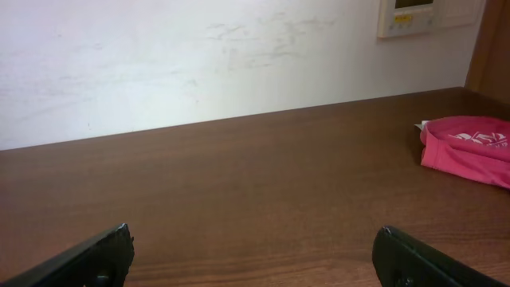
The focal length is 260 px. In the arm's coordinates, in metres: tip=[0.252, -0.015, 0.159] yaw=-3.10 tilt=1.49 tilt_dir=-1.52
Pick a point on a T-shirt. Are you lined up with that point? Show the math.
T-shirt: at (468, 147)
Where the gripper would land if lowered vertically: below the image
Gap right in the image ≈ 0.291 m
Gap up in the image ≈ 0.251 m
Image right, in the arm's axes = (cos(yaw), sin(yaw)) = (cos(-3.10), sin(-3.10)) = (-0.999, -0.042)
Image up, in the arm's axes = (-sin(yaw), cos(yaw)) = (0.042, -0.999)
Move = gap right · image right + gap up · image up = 0.291 · (-0.999, -0.042) + 0.251 · (0.042, -0.999) = (-0.280, -0.263) m
Goal = tip + move = (0.252, -0.015) + (-0.280, -0.263) = (-0.028, -0.278) m
Distance to move = √((-0.280)² + (-0.263)²) = 0.384 m
Lined up (within 0.02 m)? 0.384 ≥ 0.02, so no
